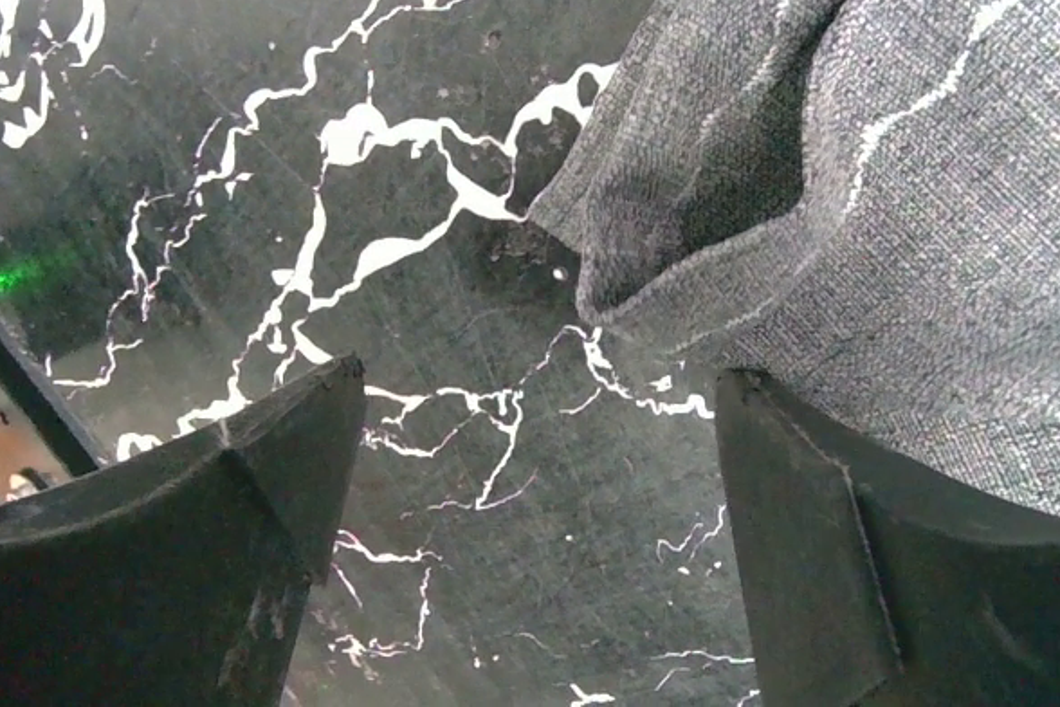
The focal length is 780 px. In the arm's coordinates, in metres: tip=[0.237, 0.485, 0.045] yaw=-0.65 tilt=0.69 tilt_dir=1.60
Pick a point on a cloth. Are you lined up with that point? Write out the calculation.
Cloth: pixel (941, 188)
Spot straight below the gripper: (586, 330)
Error right in the image ≈ 0.065 m
Error up in the image ≈ 0.040 m
Image right, in the arm's axes = (cos(yaw), sin(yaw)) = (cos(-0.65), sin(-0.65)) = (0.796, -0.605)
Image up, in the arm's axes = (-sin(yaw), cos(yaw)) = (0.605, 0.796)
Move = error right * image right + error up * image up = 0.065 * (0.796, -0.605) + 0.040 * (0.605, 0.796) = (0.076, -0.007) m
Goal = tip + move = (0.237, 0.485) + (0.076, -0.007) = (0.313, 0.478) m
Distance to move = sqrt(0.076^2 + (-0.007)^2) = 0.076 m
Lined up (within 0.02 m)? 0.076 >= 0.02, so no
